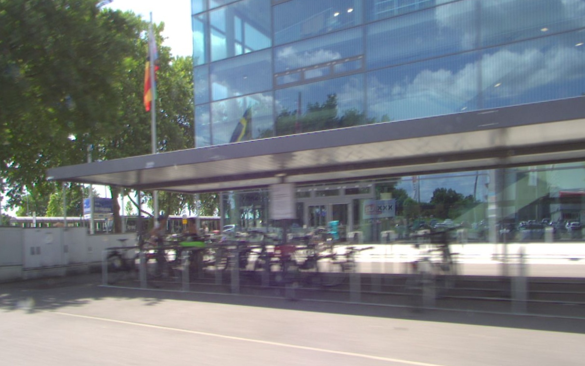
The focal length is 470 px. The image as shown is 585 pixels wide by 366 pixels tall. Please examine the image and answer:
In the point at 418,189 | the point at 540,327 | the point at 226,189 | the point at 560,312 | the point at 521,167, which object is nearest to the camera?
the point at 540,327

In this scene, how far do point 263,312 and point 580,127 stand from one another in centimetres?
505

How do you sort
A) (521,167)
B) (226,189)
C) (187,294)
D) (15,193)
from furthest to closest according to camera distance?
(15,193), (226,189), (521,167), (187,294)

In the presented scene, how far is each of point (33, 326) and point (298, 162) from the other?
5010 mm

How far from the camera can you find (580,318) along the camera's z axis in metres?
6.53

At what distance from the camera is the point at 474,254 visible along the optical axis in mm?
16601

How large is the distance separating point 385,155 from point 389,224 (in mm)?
34113

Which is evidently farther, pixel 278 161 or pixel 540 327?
pixel 278 161

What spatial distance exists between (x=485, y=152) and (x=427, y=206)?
27.4 meters

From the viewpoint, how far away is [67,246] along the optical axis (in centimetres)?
1289

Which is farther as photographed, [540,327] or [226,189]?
[226,189]

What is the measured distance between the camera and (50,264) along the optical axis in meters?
12.4

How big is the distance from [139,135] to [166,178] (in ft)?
101

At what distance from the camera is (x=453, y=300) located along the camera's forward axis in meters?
7.99

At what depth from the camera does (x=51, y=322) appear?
6632 millimetres

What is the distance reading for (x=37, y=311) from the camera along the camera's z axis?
7377mm

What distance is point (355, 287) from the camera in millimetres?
9594

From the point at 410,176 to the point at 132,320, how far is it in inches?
291

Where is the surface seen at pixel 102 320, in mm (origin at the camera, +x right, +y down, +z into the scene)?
(-2834, 1959, 6739)

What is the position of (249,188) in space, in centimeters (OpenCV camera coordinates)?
(-124, 14, 1355)

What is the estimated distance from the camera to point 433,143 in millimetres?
7382

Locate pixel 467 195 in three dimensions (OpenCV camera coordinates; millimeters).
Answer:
(7978, 580, 22259)
